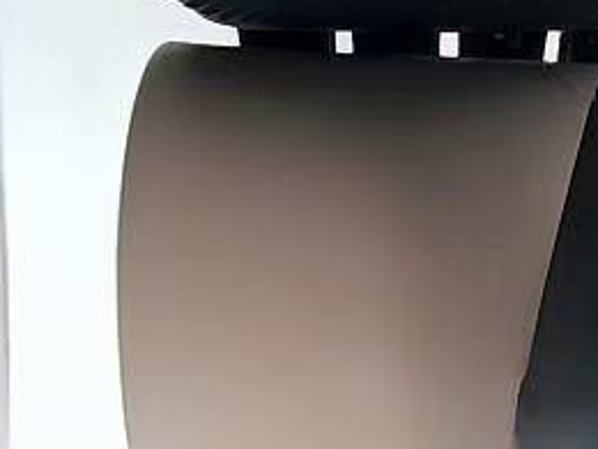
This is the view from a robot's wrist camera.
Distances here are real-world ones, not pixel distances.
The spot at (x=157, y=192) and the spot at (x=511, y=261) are 5.1 cm apart.
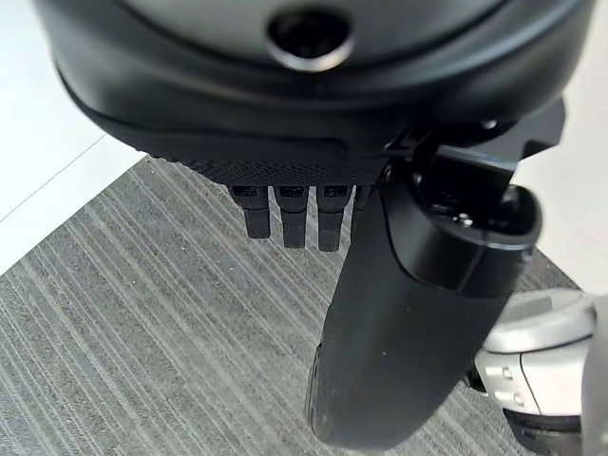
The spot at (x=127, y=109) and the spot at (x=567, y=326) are 22.7 cm apart.
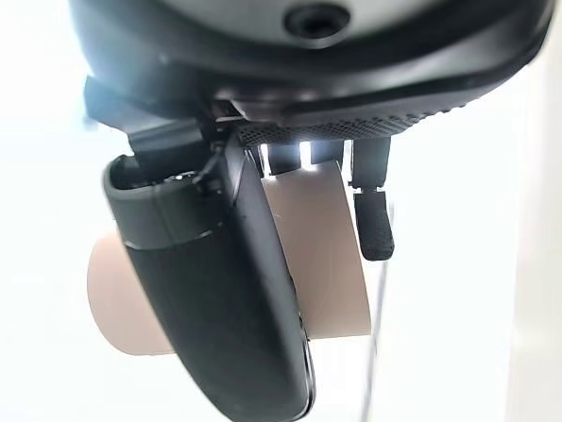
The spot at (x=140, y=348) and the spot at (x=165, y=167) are 9.9 cm apart.
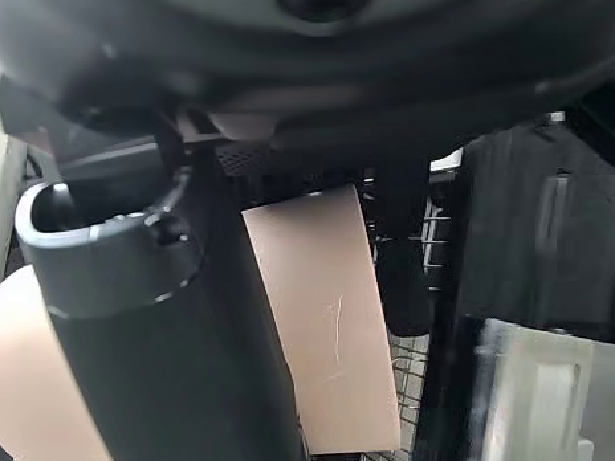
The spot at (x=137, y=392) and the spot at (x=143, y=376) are 0.4 cm apart.
